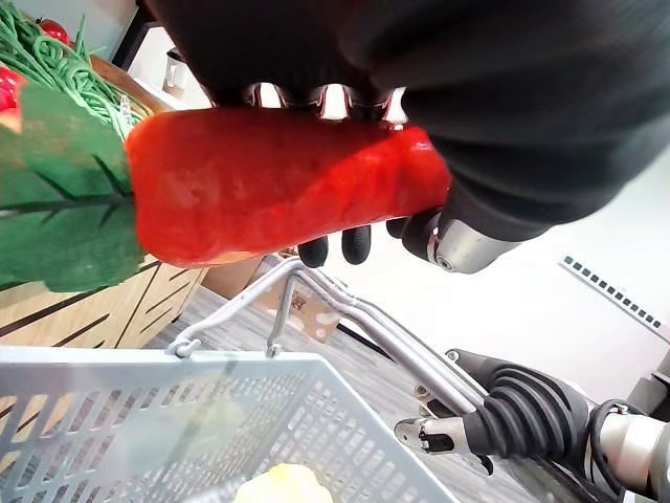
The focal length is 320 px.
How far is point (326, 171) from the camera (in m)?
0.099
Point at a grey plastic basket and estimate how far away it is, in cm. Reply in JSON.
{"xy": [103, 424], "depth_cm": 21.2}
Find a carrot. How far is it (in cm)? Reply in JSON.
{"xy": [236, 183], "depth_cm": 8.3}
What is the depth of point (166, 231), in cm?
7.9
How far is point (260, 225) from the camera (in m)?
0.092
